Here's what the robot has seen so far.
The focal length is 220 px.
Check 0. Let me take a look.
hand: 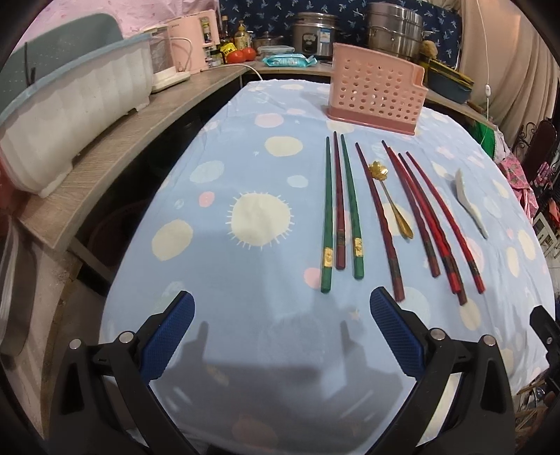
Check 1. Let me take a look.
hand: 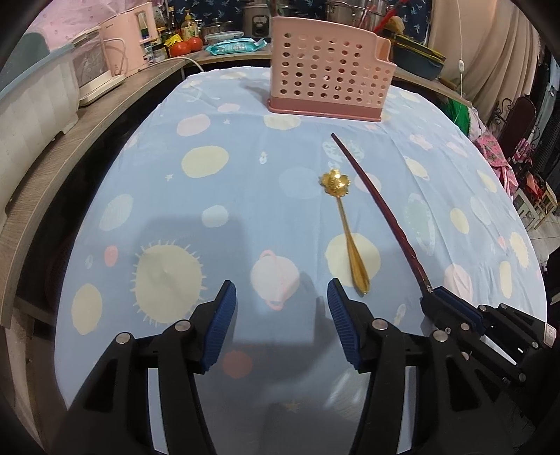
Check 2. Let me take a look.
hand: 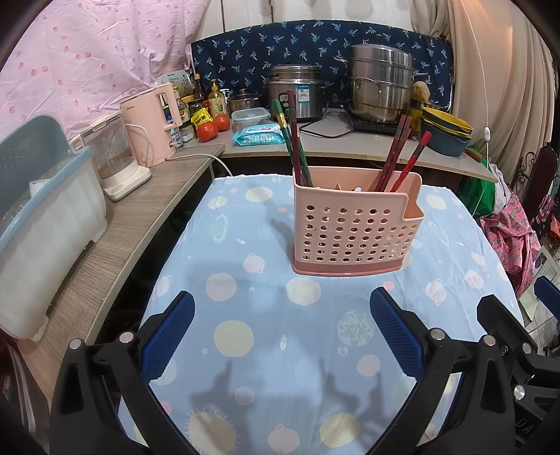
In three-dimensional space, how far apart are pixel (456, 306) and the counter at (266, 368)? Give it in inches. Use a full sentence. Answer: The distance from pixel (456, 306) to the counter at (266, 368) is 11.9 in.
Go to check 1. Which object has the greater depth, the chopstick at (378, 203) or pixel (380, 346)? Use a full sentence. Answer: Of the chopstick at (378, 203) and pixel (380, 346), the camera is farther from the chopstick at (378, 203).
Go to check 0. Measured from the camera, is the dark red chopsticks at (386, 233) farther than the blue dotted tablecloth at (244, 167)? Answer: No.
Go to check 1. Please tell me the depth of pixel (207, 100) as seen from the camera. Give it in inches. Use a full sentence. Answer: The estimated depth of pixel (207, 100) from the camera is 12.0 in.
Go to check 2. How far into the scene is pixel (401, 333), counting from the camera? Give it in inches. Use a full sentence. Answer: By my estimate, pixel (401, 333) is 2.8 in from the camera.
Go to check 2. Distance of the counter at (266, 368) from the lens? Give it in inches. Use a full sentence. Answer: The image puts the counter at (266, 368) at a depth of 8.6 in.
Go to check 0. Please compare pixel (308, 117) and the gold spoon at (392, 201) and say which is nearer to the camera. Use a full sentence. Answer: Between pixel (308, 117) and the gold spoon at (392, 201), the one closer to the camera is the gold spoon at (392, 201).
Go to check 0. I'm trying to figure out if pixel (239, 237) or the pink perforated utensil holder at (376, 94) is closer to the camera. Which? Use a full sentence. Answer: In the comparison between pixel (239, 237) and the pink perforated utensil holder at (376, 94), the closer to the camera is pixel (239, 237).
